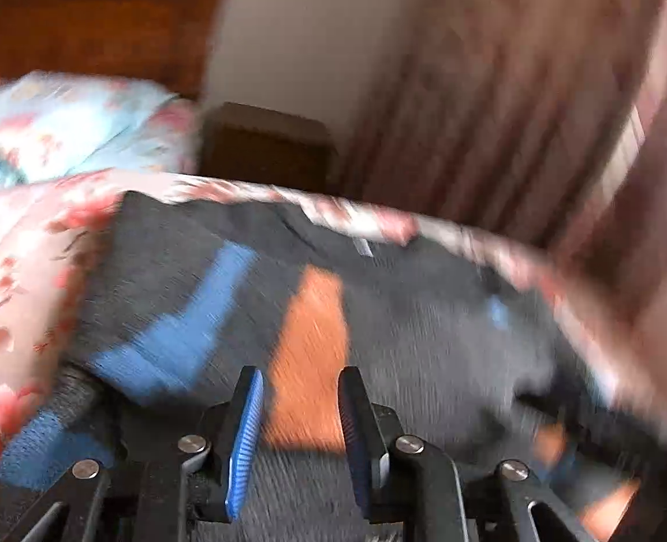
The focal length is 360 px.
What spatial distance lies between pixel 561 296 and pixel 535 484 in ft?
1.740

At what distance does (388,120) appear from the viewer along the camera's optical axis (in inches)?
52.93

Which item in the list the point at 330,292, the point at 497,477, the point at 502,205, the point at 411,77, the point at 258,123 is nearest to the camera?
the point at 497,477

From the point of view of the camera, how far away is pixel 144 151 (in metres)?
0.863

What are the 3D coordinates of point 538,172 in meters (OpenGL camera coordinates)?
(0.405, 0.192, -0.595)

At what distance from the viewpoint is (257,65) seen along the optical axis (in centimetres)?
145.5

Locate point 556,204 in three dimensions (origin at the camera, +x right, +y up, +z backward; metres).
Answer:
(0.415, 0.124, -0.555)

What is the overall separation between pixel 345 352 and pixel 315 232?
0.151 metres

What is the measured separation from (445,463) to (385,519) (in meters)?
0.019

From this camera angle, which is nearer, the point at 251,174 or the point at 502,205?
the point at 502,205

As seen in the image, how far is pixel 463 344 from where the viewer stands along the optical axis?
26.2 centimetres

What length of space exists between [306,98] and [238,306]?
1.632 meters

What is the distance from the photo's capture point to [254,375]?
0.360ft

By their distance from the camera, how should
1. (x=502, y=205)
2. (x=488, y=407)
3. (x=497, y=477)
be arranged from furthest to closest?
(x=502, y=205)
(x=488, y=407)
(x=497, y=477)

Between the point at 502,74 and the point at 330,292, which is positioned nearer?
the point at 330,292

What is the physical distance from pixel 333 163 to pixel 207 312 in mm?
1668

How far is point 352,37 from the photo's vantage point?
4.664 feet

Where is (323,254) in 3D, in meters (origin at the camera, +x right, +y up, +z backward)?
(-0.009, 0.015, -0.318)

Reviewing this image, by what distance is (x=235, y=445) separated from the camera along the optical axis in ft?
0.255

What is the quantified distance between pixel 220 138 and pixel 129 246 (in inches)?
50.12

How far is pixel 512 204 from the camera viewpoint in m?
0.673

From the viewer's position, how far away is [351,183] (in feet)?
5.300
